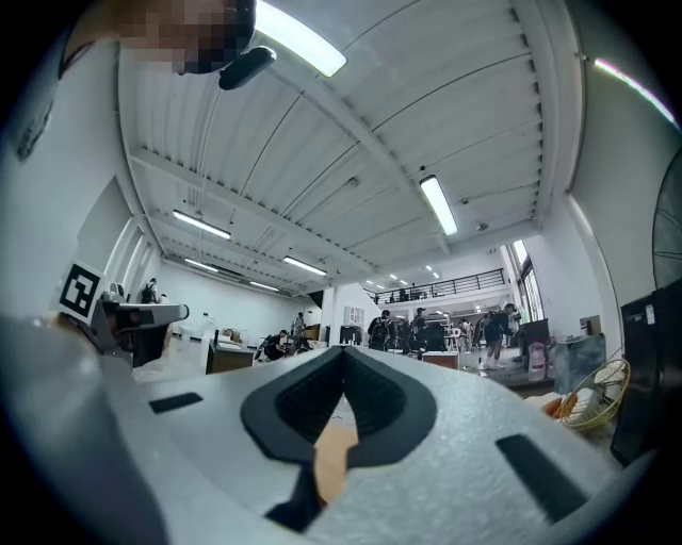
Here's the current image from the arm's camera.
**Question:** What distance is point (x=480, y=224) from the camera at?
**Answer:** I'd estimate 1878 mm.

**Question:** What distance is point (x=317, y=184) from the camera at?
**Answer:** I'd estimate 1990 mm.

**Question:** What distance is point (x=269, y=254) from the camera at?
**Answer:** I'd estimate 4020 mm.

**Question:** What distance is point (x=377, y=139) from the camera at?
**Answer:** I'd estimate 1326 mm.

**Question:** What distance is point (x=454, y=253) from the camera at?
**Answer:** I'd estimate 2903 mm.

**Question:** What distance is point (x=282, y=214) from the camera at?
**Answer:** I'd estimate 2566 mm.

